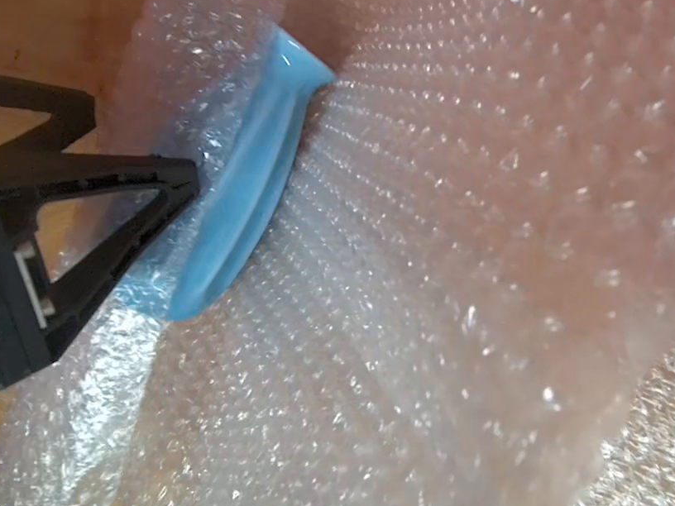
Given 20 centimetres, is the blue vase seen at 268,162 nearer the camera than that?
No
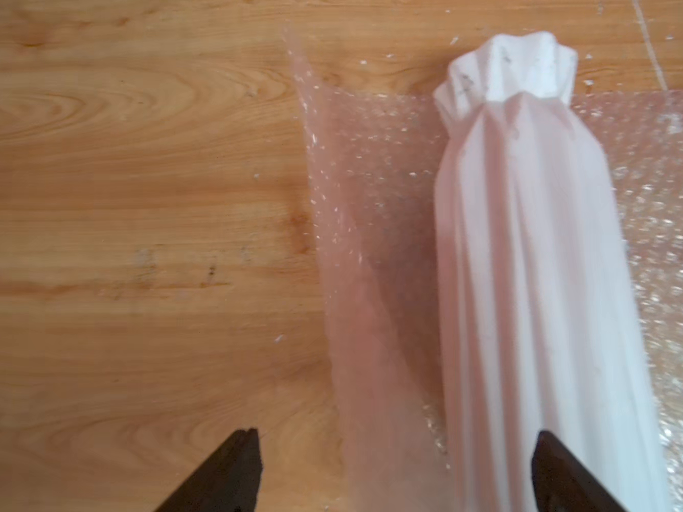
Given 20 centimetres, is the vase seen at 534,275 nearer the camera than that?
Yes
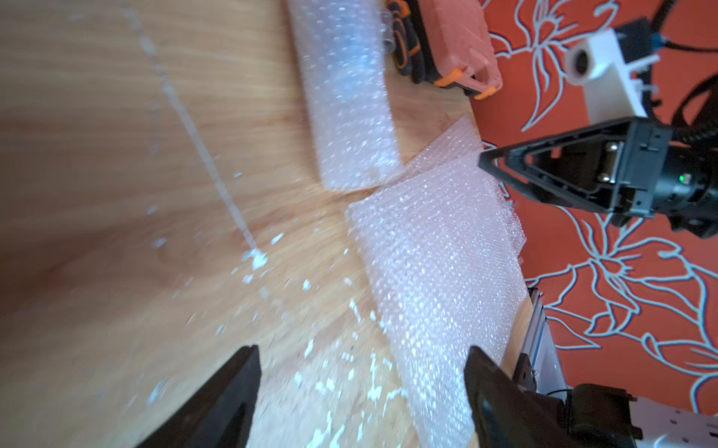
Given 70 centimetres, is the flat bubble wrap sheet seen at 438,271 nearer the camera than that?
Yes
